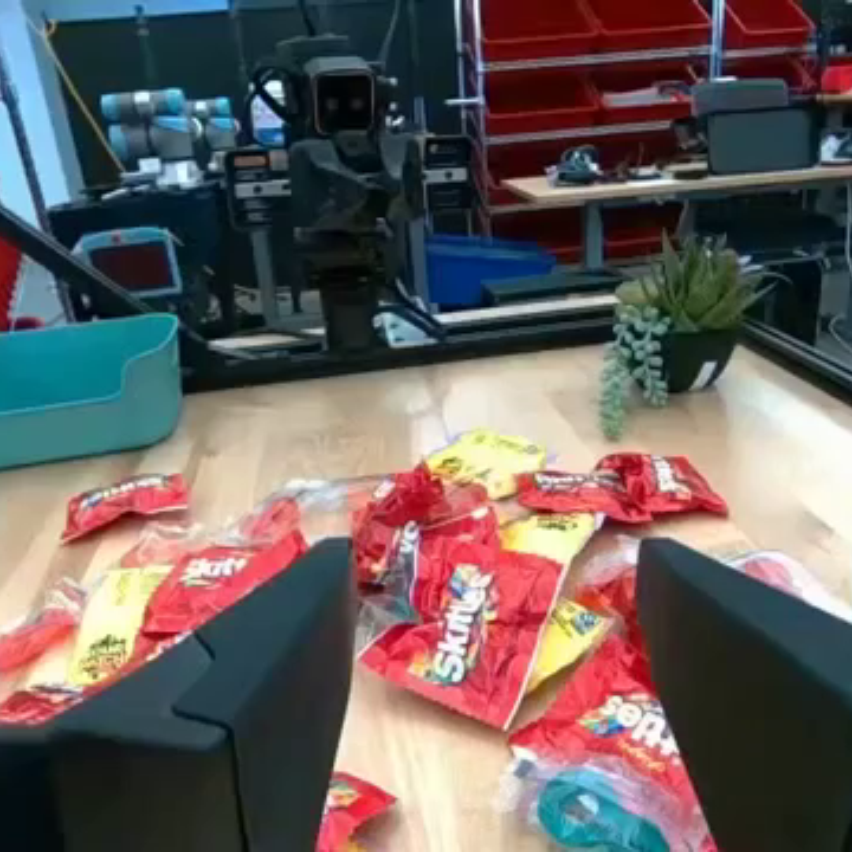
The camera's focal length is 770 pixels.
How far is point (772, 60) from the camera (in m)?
2.89
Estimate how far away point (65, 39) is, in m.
2.81
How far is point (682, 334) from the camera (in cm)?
58.5
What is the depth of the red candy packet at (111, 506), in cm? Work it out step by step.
Actual size: about 7.7 cm
Edges: (66, 519), (185, 486)
Size in the image = sqrt((185 - 66)^2 + (519 - 486)^2) = 123 px
Distance from the camera = focal length * actual size / size in the image = 770 * 7.7 / 123 = 48.2 cm
